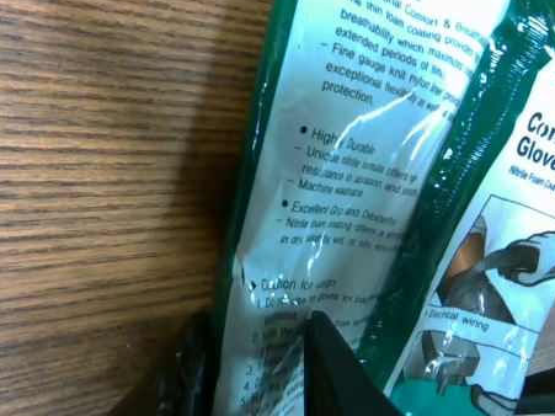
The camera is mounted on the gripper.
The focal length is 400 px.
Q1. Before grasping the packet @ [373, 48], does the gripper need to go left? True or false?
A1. false

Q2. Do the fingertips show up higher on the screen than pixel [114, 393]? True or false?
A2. true

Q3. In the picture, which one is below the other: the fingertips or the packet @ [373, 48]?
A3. the fingertips

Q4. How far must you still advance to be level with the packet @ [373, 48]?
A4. 0.021 m

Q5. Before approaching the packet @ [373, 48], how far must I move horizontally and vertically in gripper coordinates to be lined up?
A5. right: 0.026 m; up: 0.063 m

